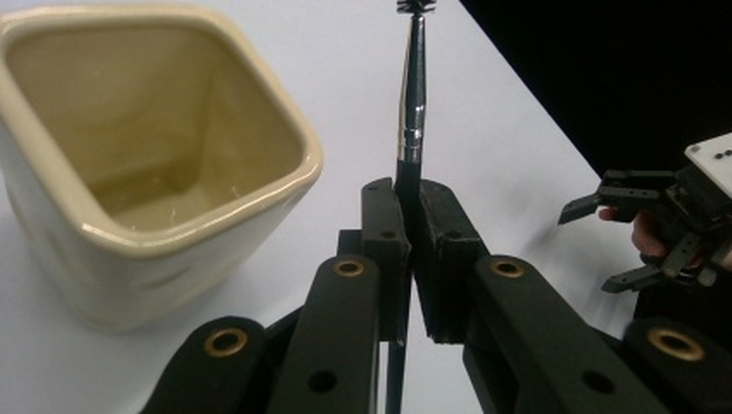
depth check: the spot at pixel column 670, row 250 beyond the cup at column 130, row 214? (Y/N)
Y.
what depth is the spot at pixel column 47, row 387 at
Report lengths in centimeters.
15.3 centimeters.
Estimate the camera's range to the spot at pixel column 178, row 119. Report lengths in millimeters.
172 millimeters.
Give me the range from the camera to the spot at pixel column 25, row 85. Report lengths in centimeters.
11.3 centimeters.
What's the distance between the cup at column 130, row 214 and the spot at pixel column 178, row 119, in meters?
0.065 meters.
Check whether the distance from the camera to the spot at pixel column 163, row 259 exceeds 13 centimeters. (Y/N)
N.
